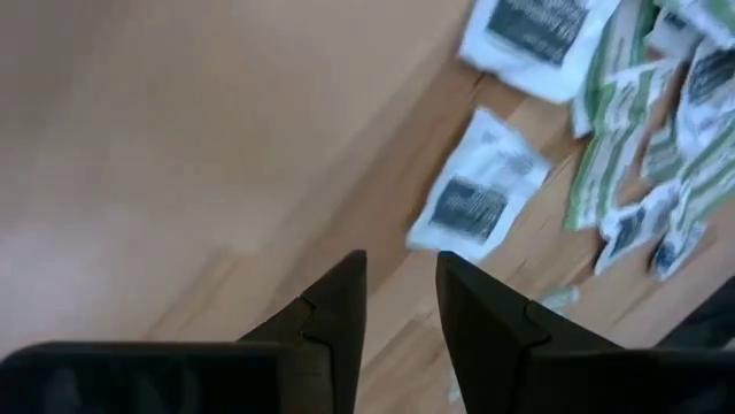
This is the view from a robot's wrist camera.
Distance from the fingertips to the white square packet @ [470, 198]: 0.059 metres.
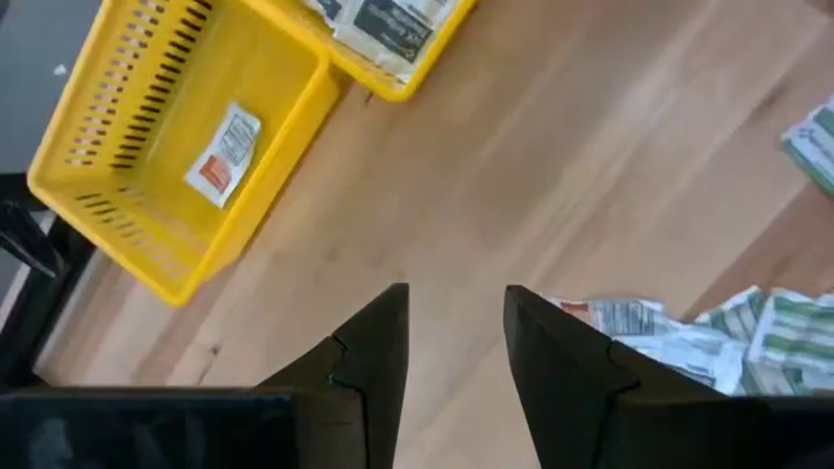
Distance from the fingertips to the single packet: 0.211 metres.
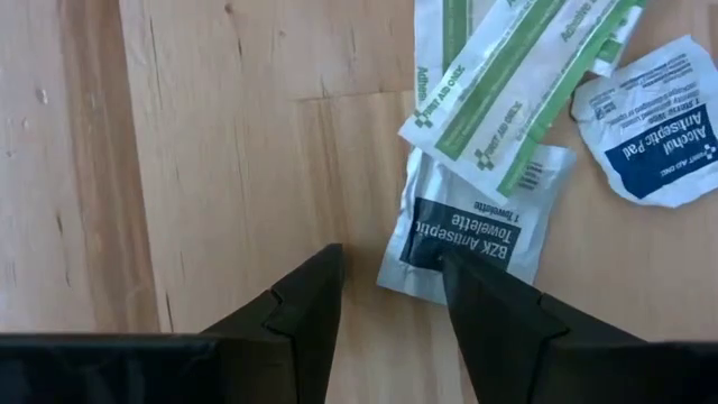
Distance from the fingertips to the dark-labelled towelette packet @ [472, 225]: 0.026 metres.
